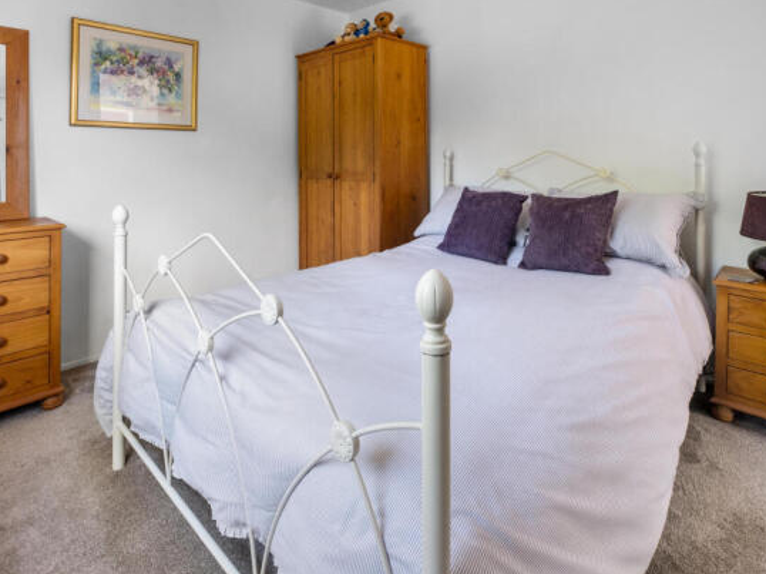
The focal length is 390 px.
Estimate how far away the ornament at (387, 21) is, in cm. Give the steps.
Endpoints: (373, 31), (405, 31)
Actual size ~ 22.3 cm
Size in the image = 405 - 373 = 32 px
Distance = focal length * actual size / size in the image = 390 * 22.3 / 32 = 271.8 cm
